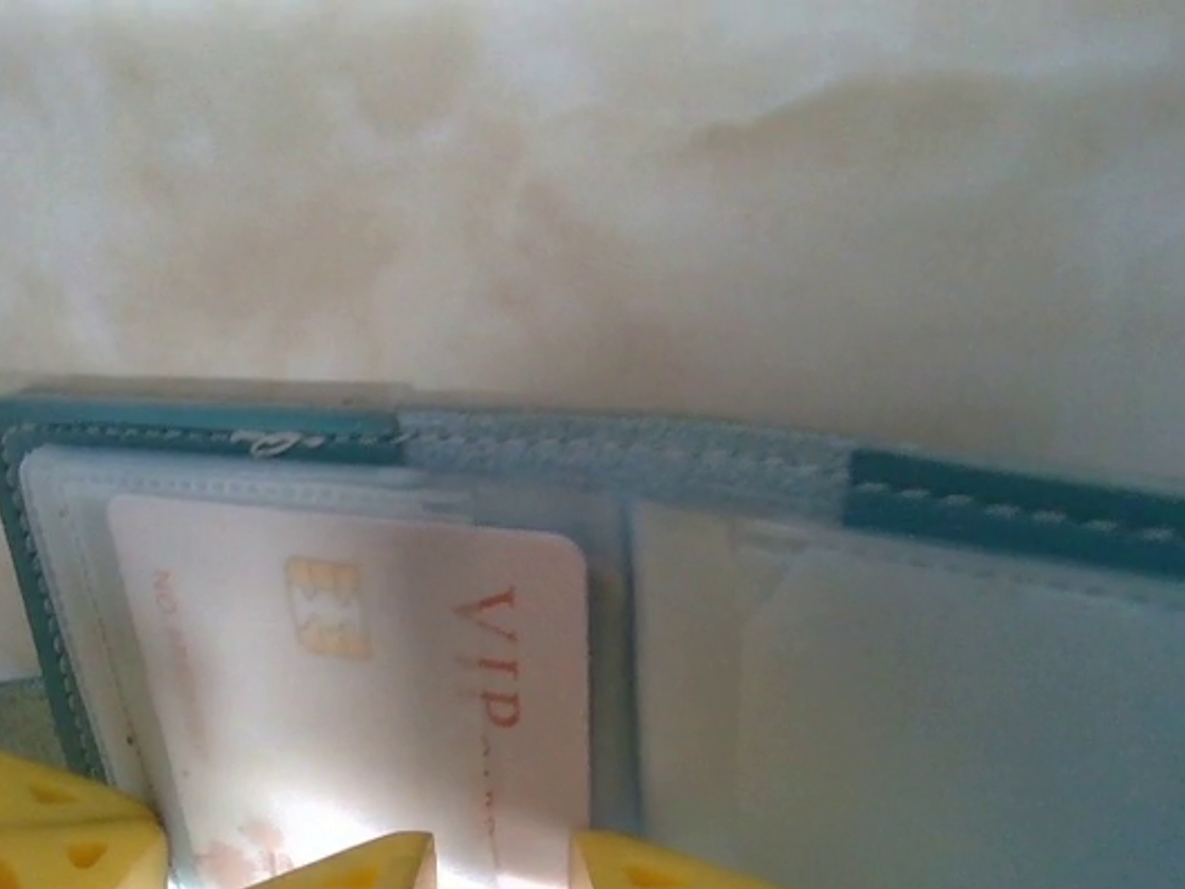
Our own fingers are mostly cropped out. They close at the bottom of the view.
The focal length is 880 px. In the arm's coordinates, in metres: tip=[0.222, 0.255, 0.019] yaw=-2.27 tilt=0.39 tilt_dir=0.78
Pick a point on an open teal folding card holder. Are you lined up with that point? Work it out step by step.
Open teal folding card holder: at (187, 424)
Going straight down, the gripper lands at: (519, 847)
Offset right in the image: about -0.041 m
Offset up in the image: about 0.043 m
Image right, in the arm's axes = (cos(yaw), sin(yaw)) = (cos(-2.27), sin(-2.27)) = (-0.644, -0.765)
Image up, in the arm's axes = (-sin(yaw), cos(yaw)) = (0.765, -0.644)
Move = offset right * image right + offset up * image up = -0.041 * (-0.644, -0.765) + 0.043 * (0.765, -0.644) = (0.059, 0.004) m
New position = tip + move = (0.222, 0.255) + (0.059, 0.004) = (0.281, 0.259) m
Length of the move = sqrt(0.059^2 + 0.004^2) = 0.059 m
Lined up (within 0.02 m)? 0.059 >= 0.02, so no
